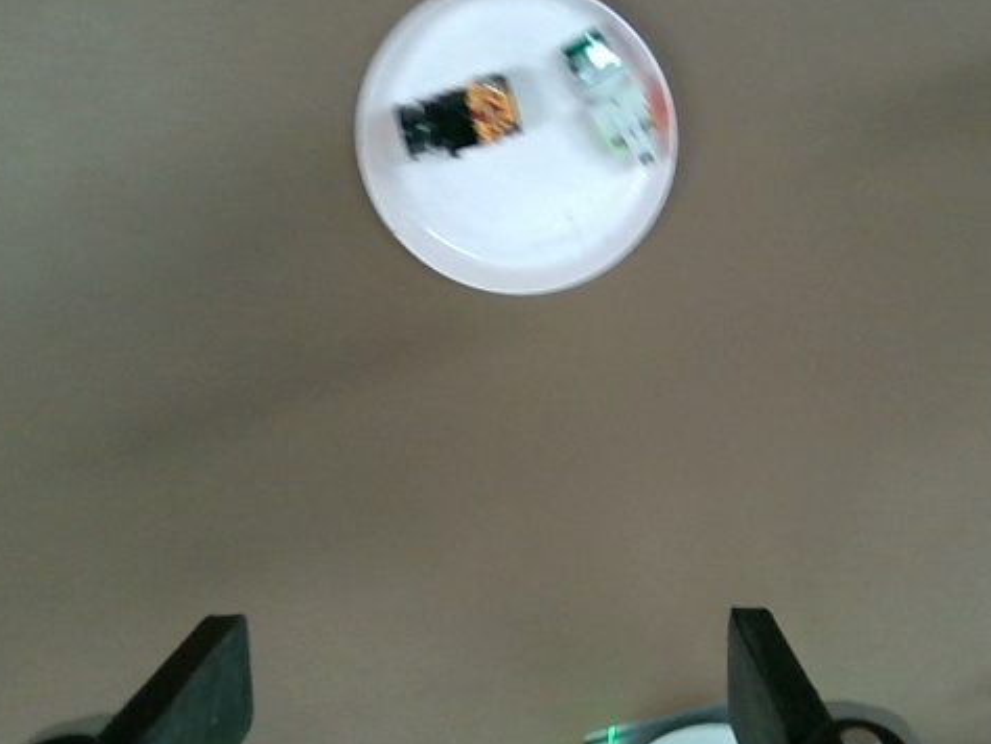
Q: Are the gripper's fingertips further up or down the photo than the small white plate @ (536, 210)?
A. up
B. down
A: B.
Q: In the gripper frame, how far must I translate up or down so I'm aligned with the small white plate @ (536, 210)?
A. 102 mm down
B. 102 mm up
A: B.
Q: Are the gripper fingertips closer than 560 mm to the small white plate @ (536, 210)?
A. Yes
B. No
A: A.
